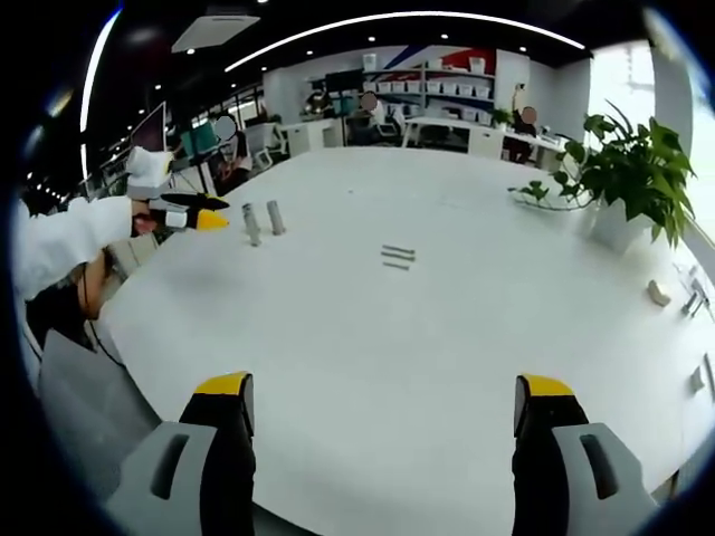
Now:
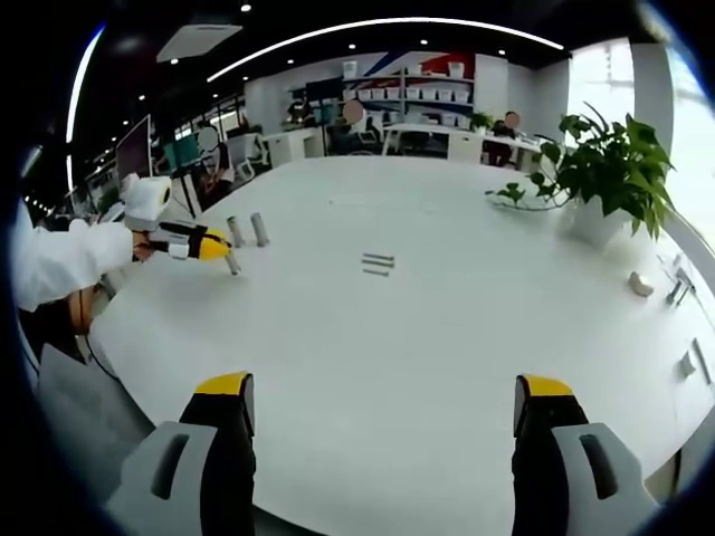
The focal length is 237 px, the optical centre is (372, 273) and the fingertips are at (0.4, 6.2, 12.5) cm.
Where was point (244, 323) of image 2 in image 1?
[255, 313]
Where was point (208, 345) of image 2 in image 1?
[217, 335]
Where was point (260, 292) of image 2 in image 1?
[274, 281]
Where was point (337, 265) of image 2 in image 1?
[355, 257]
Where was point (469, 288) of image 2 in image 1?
[489, 287]
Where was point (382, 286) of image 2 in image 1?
[400, 280]
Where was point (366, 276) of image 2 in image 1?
[384, 269]
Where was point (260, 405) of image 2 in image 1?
[266, 399]
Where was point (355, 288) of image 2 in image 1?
[372, 281]
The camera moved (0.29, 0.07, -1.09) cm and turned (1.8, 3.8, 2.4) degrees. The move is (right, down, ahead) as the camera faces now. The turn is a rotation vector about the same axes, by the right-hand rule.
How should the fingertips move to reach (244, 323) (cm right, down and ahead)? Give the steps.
In image 1: (255, 313)
Lens distortion: too large to triangulate
Estimated depth: about 28.1 cm
Right of the camera: about -17.3 cm
Down from the camera: about 6.7 cm
Offset = (right, down, depth) - fingertips = (-17.3, 6.7, 28.1) - (0.4, 6.2, 12.5) = (-17.7, 0.5, 15.6) cm
If I closed now, would that point be between the fingertips? no
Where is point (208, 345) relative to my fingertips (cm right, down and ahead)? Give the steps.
In image 1: (217, 335)
Lens distortion: too large to triangulate
Estimated depth: about 24.9 cm
Right of the camera: about -21.8 cm
Down from the camera: about 9.6 cm
Offset = (right, down, depth) - fingertips = (-21.8, 9.6, 24.9) - (0.4, 6.2, 12.5) = (-22.2, 3.4, 12.4) cm
If I closed now, would that point be between the fingertips? no
